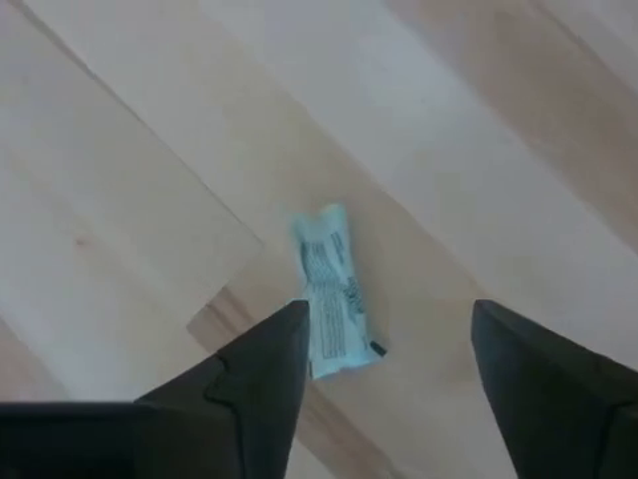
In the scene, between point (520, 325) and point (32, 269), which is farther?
point (32, 269)

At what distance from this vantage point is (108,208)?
0.163 m

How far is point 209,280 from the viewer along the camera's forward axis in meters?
0.158

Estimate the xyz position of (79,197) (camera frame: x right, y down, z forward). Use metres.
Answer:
(-0.088, -0.015, 0.165)

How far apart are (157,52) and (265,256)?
81 mm

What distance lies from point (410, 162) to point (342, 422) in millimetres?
94

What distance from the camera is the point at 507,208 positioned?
139mm

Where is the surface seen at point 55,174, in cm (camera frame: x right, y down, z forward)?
(-9.7, -2.4, 16.6)

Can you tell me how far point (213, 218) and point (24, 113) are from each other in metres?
0.081

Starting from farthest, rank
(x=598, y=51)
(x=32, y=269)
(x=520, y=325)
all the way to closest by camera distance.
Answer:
(x=32, y=269) → (x=598, y=51) → (x=520, y=325)

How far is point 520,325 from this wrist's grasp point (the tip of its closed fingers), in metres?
0.032

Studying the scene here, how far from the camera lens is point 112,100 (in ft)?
0.524

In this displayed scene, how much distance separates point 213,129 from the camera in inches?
6.06

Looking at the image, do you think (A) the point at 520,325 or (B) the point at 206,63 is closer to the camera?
(A) the point at 520,325

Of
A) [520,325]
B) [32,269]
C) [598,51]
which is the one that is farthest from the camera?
[32,269]

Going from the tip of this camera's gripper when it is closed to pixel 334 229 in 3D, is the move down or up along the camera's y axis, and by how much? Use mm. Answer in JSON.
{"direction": "up", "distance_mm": 22}

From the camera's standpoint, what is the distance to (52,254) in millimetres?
168

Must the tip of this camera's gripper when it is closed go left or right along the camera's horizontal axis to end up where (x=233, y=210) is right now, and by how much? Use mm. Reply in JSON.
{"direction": "left", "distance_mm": 49}

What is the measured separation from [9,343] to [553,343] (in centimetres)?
19.1

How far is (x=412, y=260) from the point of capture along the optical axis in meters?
0.145

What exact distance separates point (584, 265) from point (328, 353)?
0.299ft

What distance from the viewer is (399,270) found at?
0.146 metres

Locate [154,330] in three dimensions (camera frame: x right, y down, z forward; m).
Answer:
(-0.060, 0.034, 0.163)

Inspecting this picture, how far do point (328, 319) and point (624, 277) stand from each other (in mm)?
99

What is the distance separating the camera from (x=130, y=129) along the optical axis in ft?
0.522

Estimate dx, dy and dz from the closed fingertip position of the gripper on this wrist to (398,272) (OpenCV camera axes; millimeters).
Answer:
(8, -8, 38)
